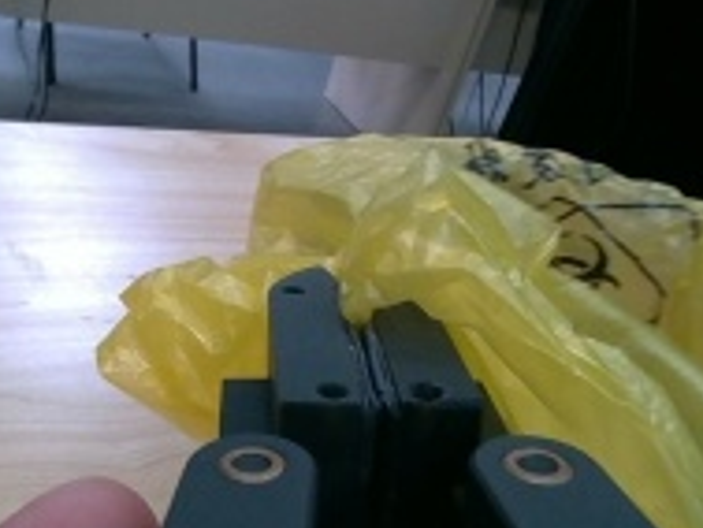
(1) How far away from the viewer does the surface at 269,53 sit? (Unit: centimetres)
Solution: 273cm, roughly.
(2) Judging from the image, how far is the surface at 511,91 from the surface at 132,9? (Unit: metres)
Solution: Estimated: 1.03m.
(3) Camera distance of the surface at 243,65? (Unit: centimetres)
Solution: Its depth is about 258cm.
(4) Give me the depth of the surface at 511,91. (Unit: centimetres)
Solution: Looks like 218cm.
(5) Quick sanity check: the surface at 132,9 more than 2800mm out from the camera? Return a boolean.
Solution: false
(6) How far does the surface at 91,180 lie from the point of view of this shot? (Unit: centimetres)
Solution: Roughly 47cm from the viewpoint.
